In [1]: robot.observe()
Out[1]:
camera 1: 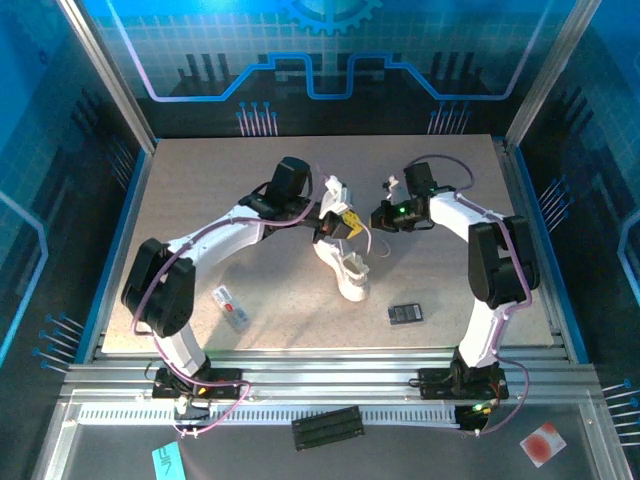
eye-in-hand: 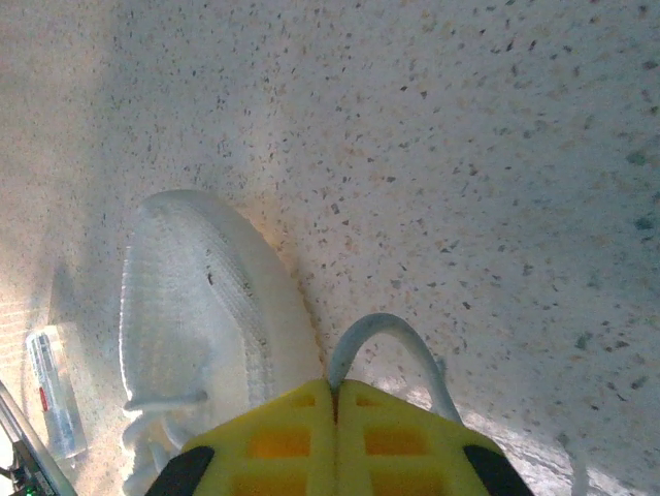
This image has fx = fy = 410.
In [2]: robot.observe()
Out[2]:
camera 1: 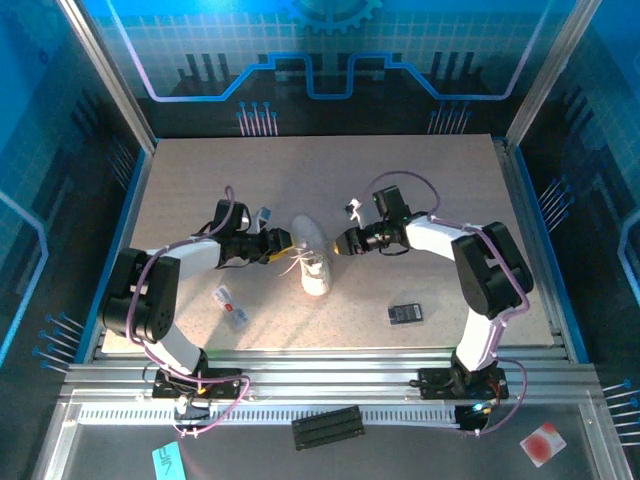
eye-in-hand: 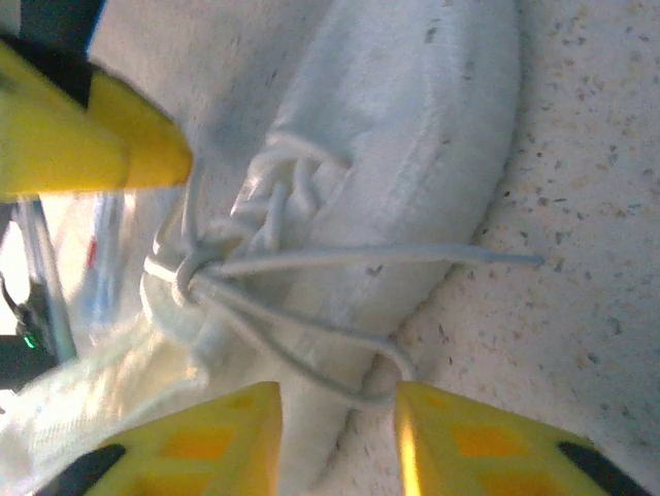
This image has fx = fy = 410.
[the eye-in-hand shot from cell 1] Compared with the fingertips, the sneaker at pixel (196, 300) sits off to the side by 7.2 cm left.
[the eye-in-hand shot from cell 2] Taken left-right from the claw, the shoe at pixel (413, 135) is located 2.4 cm right.
